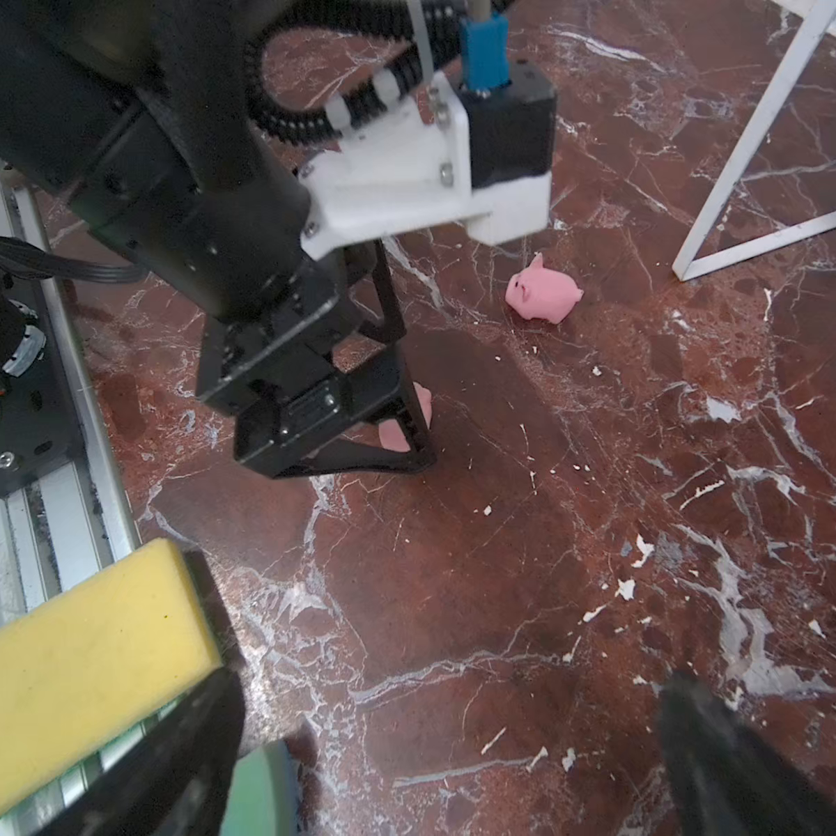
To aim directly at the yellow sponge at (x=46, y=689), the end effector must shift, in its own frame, down.
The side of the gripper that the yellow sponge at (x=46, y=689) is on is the left.
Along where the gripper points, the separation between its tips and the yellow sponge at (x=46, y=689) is 8.3 cm.
